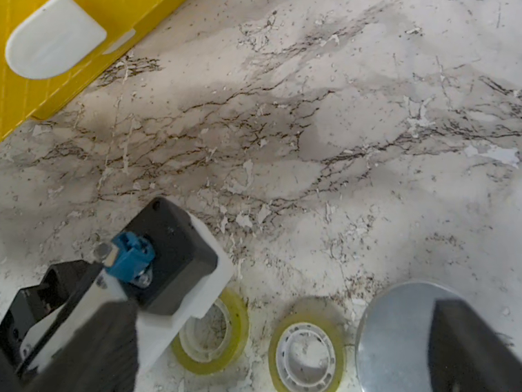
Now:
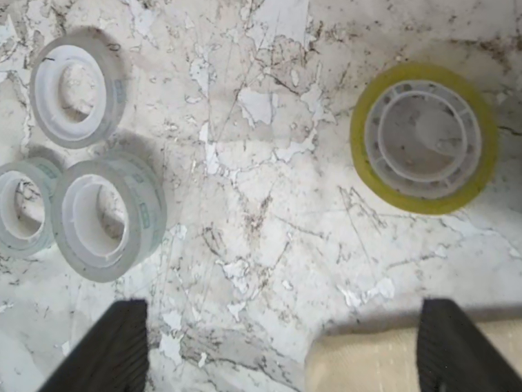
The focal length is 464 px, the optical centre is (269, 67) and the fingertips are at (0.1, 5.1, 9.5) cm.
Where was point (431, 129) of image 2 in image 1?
[314, 354]
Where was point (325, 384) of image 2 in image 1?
out of view
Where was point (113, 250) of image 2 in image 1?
out of view
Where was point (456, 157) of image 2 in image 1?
[327, 368]
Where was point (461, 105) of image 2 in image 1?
[323, 335]
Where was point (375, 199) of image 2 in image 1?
out of view
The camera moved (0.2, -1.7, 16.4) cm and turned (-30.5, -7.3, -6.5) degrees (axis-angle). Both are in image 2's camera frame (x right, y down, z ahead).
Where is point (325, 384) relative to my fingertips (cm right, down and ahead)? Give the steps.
Same point in image 1: out of view, so can't triangulate
Depth ≈ 16.6 cm
Right of the camera ≈ 2.0 cm
Down from the camera ≈ 10.6 cm
From the fingertips = (right, down, depth) - fingertips = (2.0, 10.6, 16.6) - (0.1, 5.1, 9.5) = (1.9, 5.5, 7.1) cm
Between the fingers? no
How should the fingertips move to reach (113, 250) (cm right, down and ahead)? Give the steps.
Same point in image 1: out of view, so can't triangulate
Depth ≈ 19.9 cm
Right of the camera ≈ -6.7 cm
Down from the camera ≈ 7.3 cm
From the fingertips = (right, down, depth) - fingertips = (-6.7, 7.3, 19.9) - (0.1, 5.1, 9.5) = (-6.8, 2.2, 10.4) cm
Between the fingers? no
